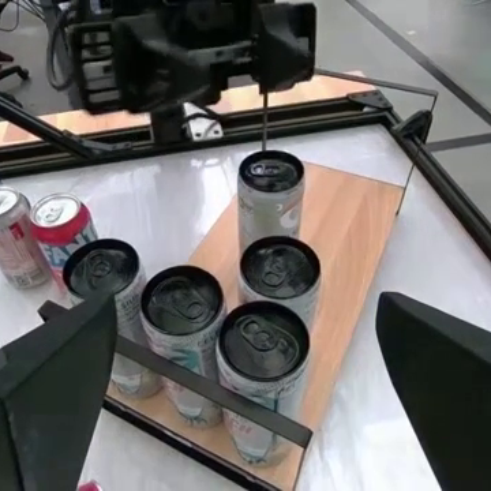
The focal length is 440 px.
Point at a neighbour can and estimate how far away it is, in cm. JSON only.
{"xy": [180, 299], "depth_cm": 29.0}
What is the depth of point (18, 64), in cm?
292.1
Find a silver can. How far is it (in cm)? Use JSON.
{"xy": [272, 169], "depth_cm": 36.9}
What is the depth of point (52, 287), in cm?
55.5
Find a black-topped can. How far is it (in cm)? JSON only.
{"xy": [278, 277], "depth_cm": 29.7}
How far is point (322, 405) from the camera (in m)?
0.385
